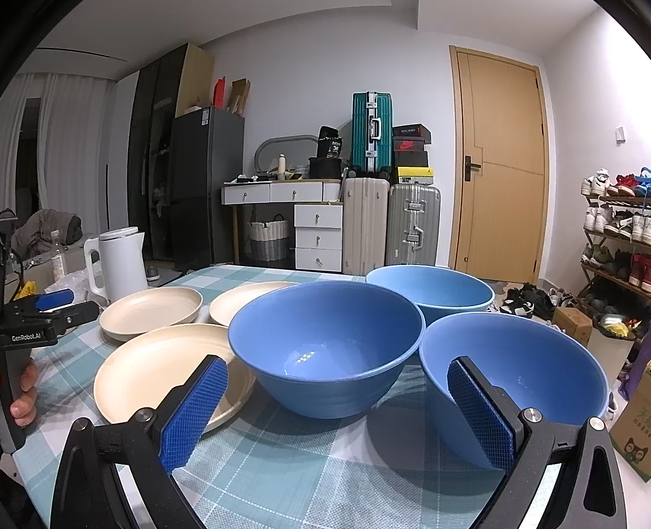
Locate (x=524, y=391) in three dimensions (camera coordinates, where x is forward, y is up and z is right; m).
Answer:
(0.200, -0.131, 0.210)

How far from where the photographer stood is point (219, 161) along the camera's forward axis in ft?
7.48

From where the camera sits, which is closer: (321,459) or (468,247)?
(321,459)

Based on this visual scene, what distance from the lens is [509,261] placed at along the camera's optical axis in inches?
87.63

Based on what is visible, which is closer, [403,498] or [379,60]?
[403,498]

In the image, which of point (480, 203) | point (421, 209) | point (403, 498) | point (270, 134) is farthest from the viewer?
point (270, 134)

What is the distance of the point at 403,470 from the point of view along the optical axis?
0.16 meters

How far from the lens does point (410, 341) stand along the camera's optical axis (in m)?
0.23

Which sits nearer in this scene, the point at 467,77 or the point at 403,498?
the point at 403,498

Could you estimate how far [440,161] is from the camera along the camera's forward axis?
7.158 ft

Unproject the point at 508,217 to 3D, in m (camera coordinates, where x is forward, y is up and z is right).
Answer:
(2.136, 0.497, 1.773)

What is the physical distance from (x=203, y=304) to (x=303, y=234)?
1.73 m

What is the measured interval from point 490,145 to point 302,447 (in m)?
2.76

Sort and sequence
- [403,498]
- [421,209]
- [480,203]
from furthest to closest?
1. [480,203]
2. [421,209]
3. [403,498]

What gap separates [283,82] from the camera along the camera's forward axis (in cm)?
233.9

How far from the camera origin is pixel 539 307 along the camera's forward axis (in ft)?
4.62

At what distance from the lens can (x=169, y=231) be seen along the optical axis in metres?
2.60

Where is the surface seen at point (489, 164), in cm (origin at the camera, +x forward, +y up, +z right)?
(207.3, 99.1, 153.7)

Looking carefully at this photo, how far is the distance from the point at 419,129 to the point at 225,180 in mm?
1822

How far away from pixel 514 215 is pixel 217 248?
290.0 centimetres

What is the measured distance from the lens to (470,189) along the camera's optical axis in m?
2.19

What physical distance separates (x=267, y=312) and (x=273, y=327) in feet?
0.06

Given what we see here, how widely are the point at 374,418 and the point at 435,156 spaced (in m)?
2.47
